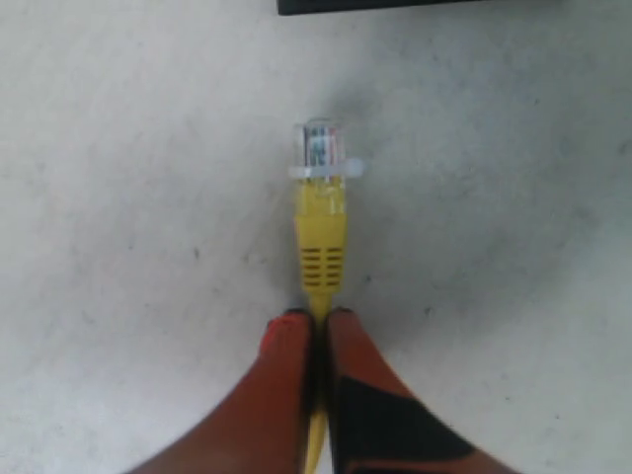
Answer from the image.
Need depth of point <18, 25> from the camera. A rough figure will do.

~12 cm

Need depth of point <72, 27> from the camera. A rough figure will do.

~12 cm

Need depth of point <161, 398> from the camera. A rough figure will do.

~12 cm

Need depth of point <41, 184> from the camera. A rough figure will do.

~12 cm

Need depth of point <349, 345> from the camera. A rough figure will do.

~10 cm

